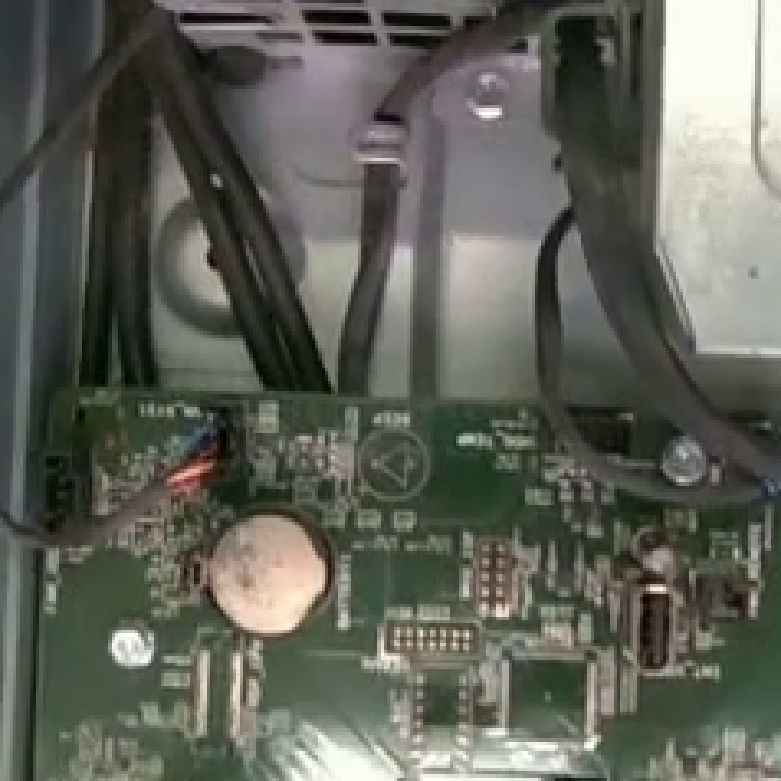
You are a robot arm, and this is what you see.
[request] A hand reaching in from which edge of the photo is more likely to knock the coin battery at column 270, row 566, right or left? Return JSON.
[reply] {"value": "left"}
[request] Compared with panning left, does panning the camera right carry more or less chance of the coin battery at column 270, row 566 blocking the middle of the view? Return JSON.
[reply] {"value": "less"}
